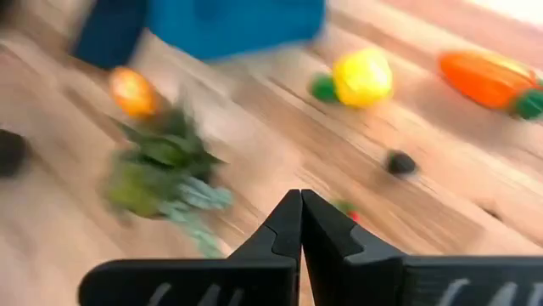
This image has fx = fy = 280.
Query: Estimate the left/right move needed to align the gripper with the lemon. Give it in centimetres. Answer in JSON. Use signs: + is right.
Result: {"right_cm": 6.6}
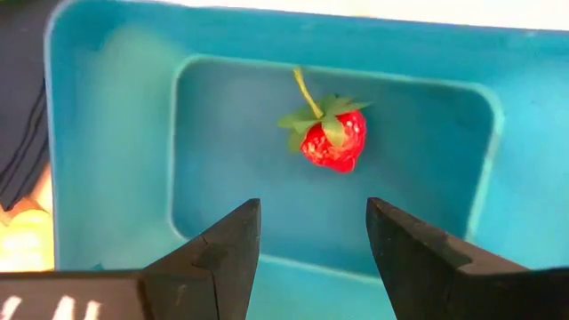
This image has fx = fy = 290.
Query: Estimate the left/right move needed to align the gripper with the strawberry at <332, 139>. Give it in centimetres. Answer in JSON. Use signs: + is right.
Result: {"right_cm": 0.6}
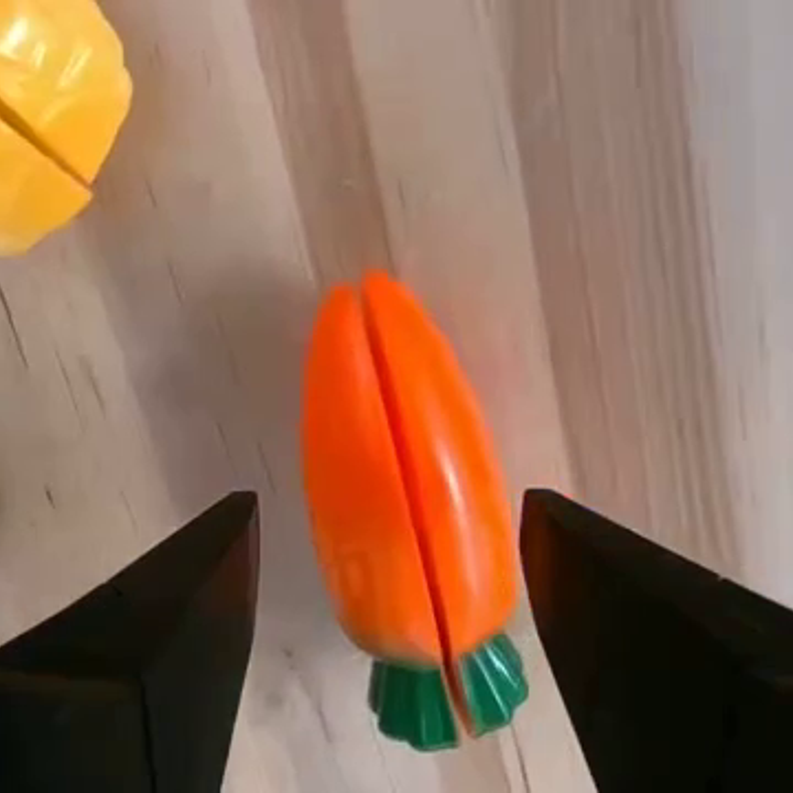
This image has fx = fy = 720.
Query: Estimate the left/right move needed to align the gripper with the carrot. Give it in centimetres. Answer in JSON. Positive means right.
Result: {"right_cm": 0.3}
